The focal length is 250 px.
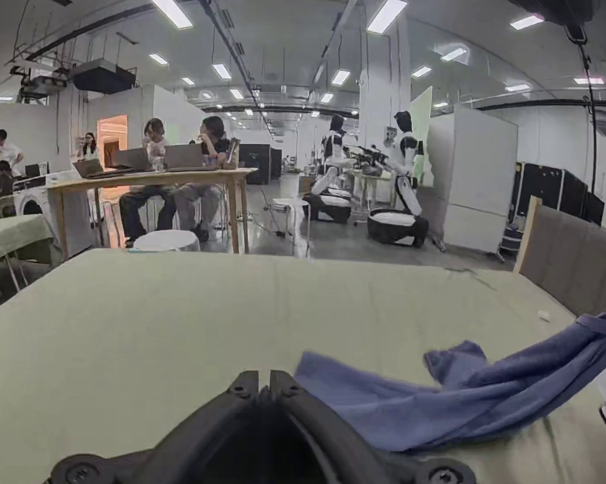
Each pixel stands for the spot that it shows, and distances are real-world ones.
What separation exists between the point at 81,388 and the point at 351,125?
9.123 metres

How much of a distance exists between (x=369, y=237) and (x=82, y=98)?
791.7 centimetres

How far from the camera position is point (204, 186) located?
2.329 meters

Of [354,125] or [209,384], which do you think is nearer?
[209,384]

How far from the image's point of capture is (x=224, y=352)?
408 millimetres

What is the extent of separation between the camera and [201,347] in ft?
1.352

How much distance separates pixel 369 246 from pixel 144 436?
268.3 cm

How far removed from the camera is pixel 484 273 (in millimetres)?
926

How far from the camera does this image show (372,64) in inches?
188.58

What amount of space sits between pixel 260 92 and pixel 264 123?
3.861 ft

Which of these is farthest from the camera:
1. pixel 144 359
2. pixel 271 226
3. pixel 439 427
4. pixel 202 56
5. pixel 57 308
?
pixel 202 56

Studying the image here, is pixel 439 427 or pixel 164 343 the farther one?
pixel 164 343

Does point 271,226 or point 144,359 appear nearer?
point 144,359

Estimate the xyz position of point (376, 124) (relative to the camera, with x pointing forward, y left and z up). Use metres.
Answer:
(5.223, -1.680, 2.607)

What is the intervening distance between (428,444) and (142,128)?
7307 millimetres

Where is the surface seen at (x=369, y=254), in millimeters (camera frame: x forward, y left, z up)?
(2478, -663, -120)

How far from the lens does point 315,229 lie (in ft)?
10.499

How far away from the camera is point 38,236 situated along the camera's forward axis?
1.043 metres

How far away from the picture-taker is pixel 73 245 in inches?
67.65

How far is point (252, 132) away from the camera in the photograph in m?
7.831

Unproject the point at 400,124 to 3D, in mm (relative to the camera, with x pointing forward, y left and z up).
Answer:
(2640, -1142, 1341)

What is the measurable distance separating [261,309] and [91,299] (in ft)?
1.489

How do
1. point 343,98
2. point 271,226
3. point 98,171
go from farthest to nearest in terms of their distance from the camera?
point 343,98 > point 271,226 > point 98,171
